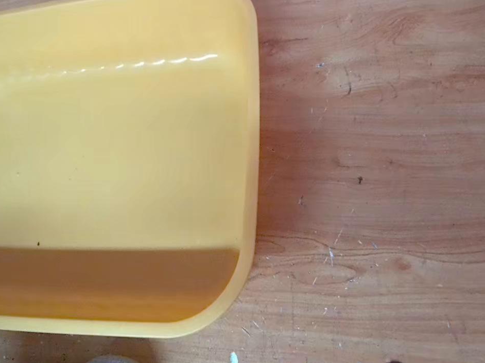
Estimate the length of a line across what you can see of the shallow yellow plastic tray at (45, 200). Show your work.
Physical span ≈ 25.5 cm
Opposite edges: (30, 330), (43, 6)
Apparent span = √((43 − 30)² + (330 − 6)²) = 324 px
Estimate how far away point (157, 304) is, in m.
0.270
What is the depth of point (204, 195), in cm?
29.1
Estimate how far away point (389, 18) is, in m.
0.306
